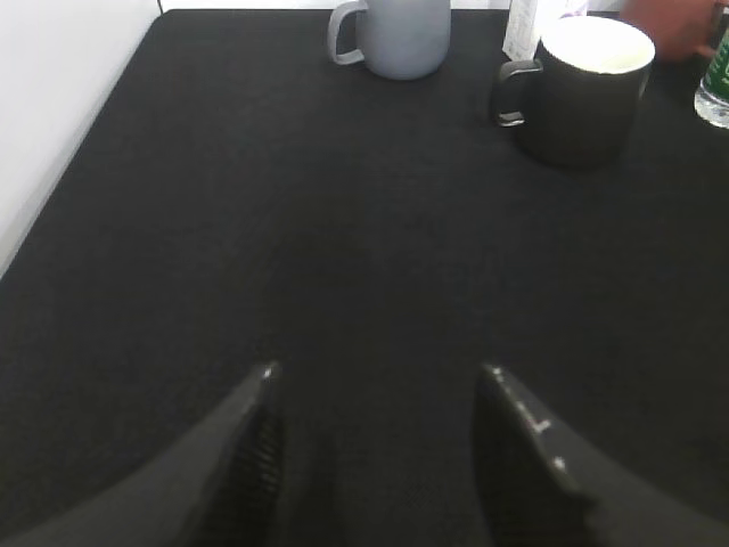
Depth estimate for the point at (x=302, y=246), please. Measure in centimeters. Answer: roughly 38.2 cm
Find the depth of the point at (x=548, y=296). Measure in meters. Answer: roughly 0.353 m
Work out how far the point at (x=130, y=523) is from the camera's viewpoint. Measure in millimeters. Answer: roughly 64 mm
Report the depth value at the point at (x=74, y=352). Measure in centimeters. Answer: roughly 32.5 cm
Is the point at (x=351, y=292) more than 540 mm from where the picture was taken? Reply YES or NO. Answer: NO
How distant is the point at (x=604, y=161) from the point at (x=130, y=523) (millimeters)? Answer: roughly 450 mm
